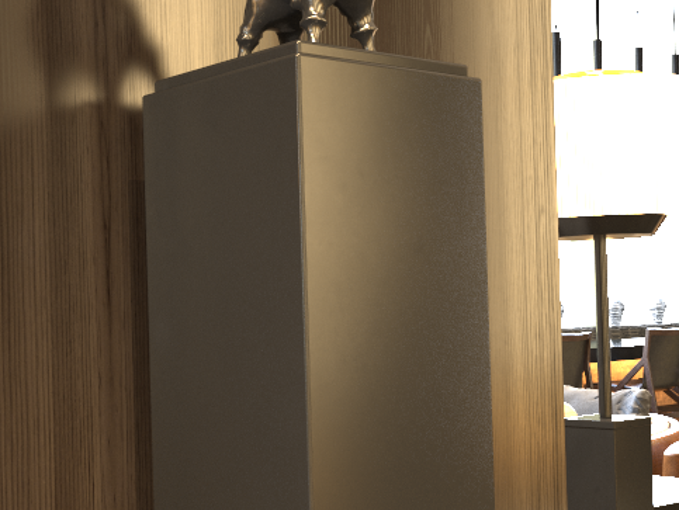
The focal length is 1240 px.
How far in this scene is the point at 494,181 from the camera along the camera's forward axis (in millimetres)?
1695

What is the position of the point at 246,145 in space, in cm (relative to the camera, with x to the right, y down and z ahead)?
(-8, -10, 113)

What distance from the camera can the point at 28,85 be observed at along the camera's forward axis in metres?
1.22

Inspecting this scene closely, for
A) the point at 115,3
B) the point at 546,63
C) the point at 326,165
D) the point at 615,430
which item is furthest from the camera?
the point at 615,430

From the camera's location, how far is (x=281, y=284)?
1.09m

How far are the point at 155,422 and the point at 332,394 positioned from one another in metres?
0.23

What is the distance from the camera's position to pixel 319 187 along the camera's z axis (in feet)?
3.56

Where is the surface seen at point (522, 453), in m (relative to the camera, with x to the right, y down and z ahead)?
(0.25, 0.27, 1.71)

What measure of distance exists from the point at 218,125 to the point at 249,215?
3.8 inches

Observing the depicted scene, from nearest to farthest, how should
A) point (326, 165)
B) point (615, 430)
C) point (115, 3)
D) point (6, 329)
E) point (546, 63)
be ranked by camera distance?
point (326, 165)
point (6, 329)
point (115, 3)
point (546, 63)
point (615, 430)

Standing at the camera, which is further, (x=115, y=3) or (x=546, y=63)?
(x=546, y=63)

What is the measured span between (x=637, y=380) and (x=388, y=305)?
24.7ft

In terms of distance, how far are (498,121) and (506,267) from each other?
197mm

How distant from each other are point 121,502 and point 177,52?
0.48 metres

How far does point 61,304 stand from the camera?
1.23 meters

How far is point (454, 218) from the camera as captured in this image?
1201mm

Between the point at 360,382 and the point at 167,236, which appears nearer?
the point at 360,382

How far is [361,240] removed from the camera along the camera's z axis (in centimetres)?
111

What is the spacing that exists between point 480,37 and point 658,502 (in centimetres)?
160

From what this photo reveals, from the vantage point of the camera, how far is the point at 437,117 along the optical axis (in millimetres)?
1191

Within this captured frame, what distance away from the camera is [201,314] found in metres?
1.17

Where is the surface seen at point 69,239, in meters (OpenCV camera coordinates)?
(-0.27, -0.02, 1.24)
